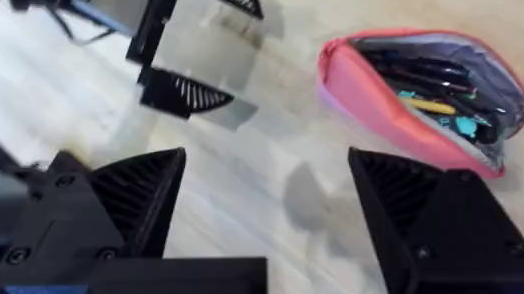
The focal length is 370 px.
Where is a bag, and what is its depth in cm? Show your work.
Position in the image: (422, 83)
Opposite edges: (327, 44), (518, 130)
Span in the image = sqrt((518 - 327)^2 + (130 - 44)^2) = 209 px
True span ≈ 21.6 cm
Depth = focal length * true span / span in the image = 370 * 21.6 / 209 = 38.2 cm
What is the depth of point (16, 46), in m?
0.63
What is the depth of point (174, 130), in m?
0.53
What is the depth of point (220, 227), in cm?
49.8
